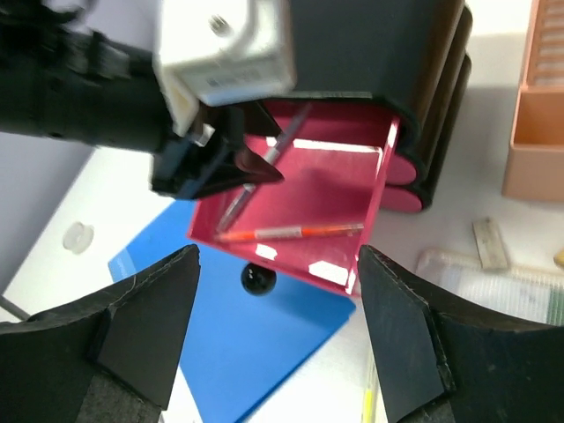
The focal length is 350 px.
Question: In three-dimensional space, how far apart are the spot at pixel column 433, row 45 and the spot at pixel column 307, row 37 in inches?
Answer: 4 in

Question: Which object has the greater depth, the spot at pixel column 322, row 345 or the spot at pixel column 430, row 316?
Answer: the spot at pixel column 322, row 345

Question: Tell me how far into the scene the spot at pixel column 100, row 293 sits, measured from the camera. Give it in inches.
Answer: 4 in

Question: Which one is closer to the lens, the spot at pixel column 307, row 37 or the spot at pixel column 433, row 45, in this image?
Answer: the spot at pixel column 433, row 45

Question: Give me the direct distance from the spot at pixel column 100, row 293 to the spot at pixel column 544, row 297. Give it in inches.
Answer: 14 in

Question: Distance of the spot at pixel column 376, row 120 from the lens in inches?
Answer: 11 in

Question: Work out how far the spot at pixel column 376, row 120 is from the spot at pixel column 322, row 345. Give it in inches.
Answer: 9 in

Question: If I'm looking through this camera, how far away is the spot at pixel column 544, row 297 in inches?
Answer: 12 in

